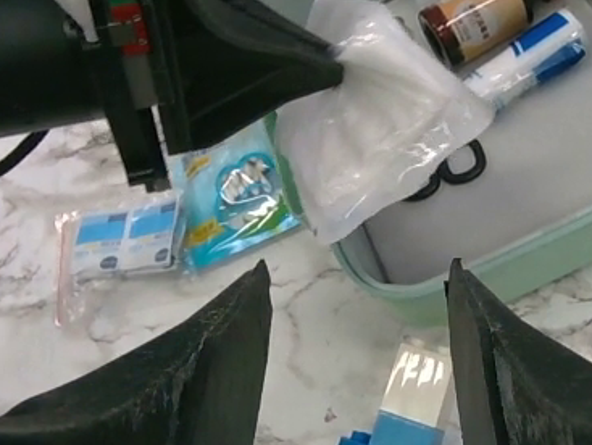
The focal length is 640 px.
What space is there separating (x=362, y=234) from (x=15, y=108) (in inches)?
8.73

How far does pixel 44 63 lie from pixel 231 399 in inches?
5.65

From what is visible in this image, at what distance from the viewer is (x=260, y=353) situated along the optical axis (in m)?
0.142

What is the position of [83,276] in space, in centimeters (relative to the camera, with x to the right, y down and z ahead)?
(-15.2, 3.9, 48.2)

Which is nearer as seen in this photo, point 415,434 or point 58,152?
point 415,434

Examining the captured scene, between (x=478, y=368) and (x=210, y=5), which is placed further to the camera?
(x=210, y=5)

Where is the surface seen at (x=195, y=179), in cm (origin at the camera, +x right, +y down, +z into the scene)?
(-7.0, -3.1, 46.3)

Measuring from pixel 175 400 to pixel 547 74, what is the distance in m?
0.359

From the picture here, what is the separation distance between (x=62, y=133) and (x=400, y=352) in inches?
13.98

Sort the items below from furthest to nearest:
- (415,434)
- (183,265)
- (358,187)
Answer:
(183,265), (415,434), (358,187)

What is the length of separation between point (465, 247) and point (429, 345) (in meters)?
0.068

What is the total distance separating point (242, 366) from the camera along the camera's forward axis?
4.94 inches

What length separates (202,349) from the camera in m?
0.103

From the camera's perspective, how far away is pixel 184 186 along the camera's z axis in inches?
18.45

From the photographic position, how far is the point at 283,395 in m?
0.398

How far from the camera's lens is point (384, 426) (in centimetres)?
33.7

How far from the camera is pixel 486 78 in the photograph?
0.379 meters

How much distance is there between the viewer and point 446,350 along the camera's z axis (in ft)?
1.116

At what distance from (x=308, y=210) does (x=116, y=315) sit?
23.9 centimetres

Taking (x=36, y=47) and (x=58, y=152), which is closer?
(x=36, y=47)

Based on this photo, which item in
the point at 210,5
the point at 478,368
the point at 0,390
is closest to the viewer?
the point at 478,368

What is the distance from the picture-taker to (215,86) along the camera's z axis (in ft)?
0.844

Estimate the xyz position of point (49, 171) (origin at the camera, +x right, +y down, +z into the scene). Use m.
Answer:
(-0.198, -0.042, 0.541)
